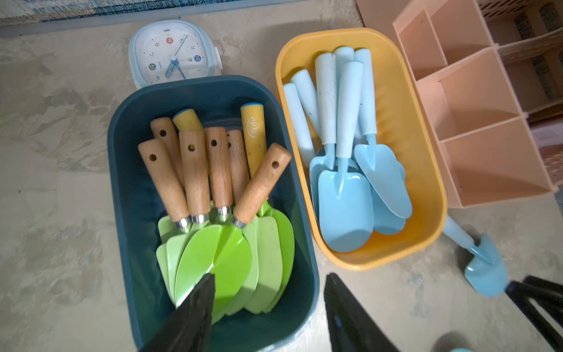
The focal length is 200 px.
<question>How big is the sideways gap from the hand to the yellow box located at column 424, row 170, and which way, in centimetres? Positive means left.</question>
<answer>-18.2</answer>
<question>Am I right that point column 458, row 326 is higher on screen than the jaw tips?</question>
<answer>nope</answer>
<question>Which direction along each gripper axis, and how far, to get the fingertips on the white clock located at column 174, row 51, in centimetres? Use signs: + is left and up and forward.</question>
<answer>[11.1, 10.0, 19.3]</answer>
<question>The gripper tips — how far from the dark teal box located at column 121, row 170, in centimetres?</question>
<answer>16.5</answer>
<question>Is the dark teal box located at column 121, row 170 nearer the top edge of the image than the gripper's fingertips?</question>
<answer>yep</answer>
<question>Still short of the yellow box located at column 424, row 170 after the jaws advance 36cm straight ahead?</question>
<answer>nope</answer>
